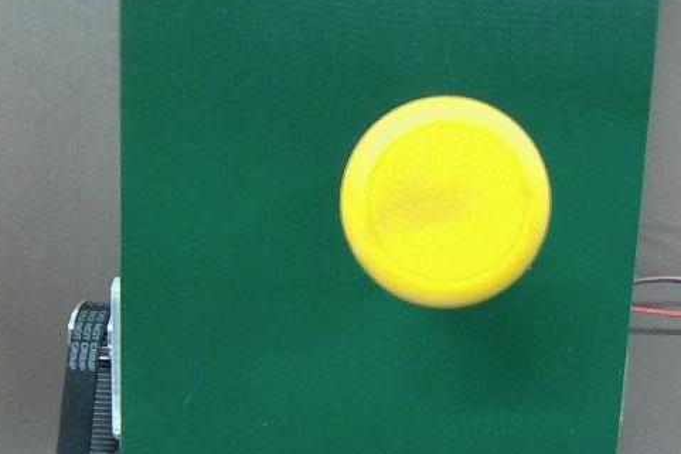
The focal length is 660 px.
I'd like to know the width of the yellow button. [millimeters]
49 mm
